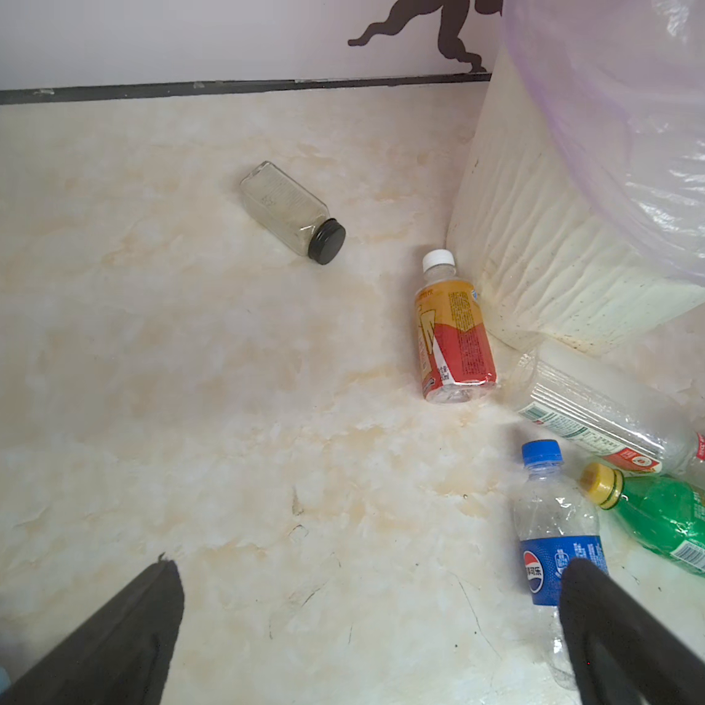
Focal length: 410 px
If the wrist camera were remounted upside down, on which side of the gripper would the blue-capped bottle @ (554, 516) show up in its photos, left or right? Answer in JSON.
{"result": "left"}

With pixel columns counted from the left edge, is the blue-capped bottle @ (554, 516)'s column minus the centre column positive or negative? Answer in JSON.
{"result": "positive"}

Is 'go left' good advice for getting the gripper to the yellow cap @ (600, 478), judging by the camera view? Answer in JSON.
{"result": "no"}

Swiping the yellow cap @ (600, 478) away from the gripper: right or left, from the camera's view? Answer in JSON.
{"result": "right"}

